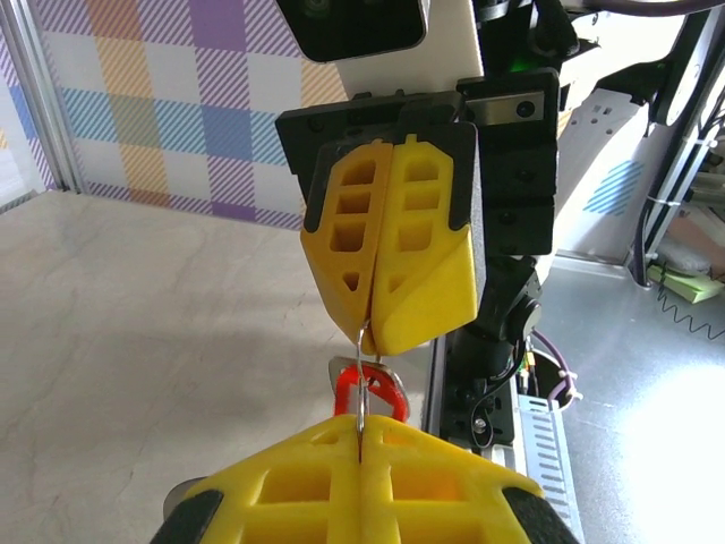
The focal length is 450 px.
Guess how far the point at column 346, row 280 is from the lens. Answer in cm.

12.4cm

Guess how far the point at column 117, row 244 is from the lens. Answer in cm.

66.9cm

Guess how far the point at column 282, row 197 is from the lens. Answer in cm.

80.8cm

